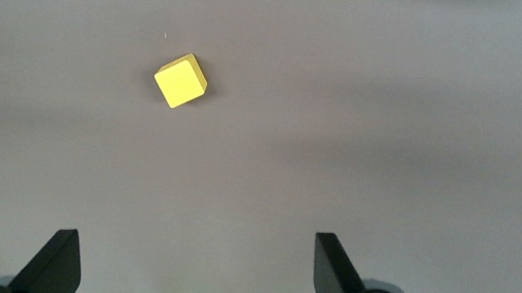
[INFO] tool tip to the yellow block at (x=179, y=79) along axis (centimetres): 35
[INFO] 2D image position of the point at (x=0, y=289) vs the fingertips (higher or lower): lower
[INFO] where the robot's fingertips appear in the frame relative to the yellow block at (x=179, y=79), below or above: below
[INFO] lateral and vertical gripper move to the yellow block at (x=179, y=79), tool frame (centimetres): left by 5; up by 4
